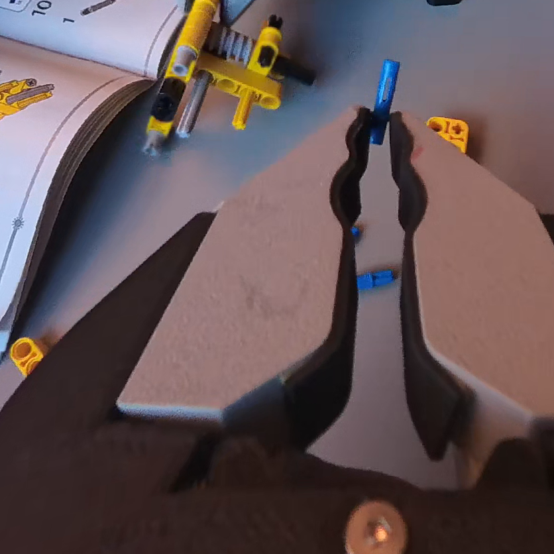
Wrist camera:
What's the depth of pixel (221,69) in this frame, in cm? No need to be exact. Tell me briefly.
Pixel (221,69) is at a depth of 18 cm.

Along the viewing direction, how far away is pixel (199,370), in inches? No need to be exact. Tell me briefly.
Along the camera's viewing axis, pixel (199,370) is 3 in out.

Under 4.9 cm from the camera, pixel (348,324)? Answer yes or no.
No.

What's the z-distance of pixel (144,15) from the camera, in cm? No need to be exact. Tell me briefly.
The range from the camera to pixel (144,15) is 22 cm.

